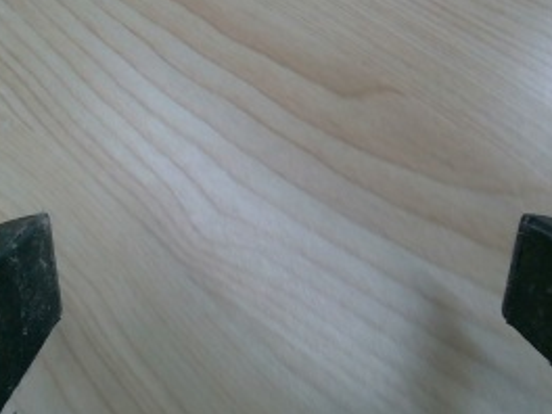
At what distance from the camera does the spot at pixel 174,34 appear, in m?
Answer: 0.151m
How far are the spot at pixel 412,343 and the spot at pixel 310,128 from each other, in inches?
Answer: 2.6in
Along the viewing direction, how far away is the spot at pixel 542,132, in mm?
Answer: 139mm
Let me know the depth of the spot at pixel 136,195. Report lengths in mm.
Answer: 125mm
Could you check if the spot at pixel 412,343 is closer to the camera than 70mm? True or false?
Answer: false
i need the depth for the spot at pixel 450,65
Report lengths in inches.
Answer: 5.9in
